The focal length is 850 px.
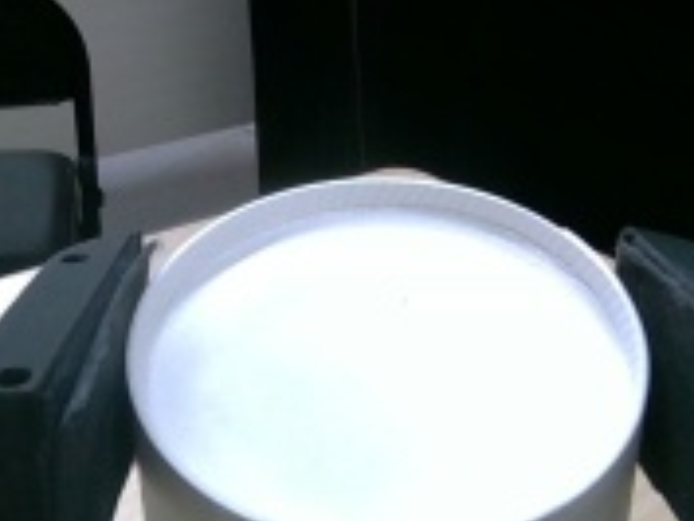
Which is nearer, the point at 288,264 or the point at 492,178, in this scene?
the point at 288,264

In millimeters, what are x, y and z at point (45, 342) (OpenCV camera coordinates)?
(-27, 7, 74)

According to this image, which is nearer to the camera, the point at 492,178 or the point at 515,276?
the point at 515,276

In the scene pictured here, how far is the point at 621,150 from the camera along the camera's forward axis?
1.292 meters

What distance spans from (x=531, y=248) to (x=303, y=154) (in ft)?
4.883

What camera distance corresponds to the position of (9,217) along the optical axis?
41.32 inches

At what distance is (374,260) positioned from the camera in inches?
4.04

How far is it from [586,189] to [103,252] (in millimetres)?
1337

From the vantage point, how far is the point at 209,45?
168.2cm

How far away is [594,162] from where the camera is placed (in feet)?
4.384

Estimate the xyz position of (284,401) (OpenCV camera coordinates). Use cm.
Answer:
(-0.6, 1.4, 8.4)

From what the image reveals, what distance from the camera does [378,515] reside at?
0.074 m

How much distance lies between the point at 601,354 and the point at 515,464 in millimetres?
18

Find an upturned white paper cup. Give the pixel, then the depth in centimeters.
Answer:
(390,432), 8.1 centimeters

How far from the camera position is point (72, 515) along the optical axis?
0.239 ft

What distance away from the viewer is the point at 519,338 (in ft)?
0.299

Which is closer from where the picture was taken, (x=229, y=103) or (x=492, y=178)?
(x=492, y=178)
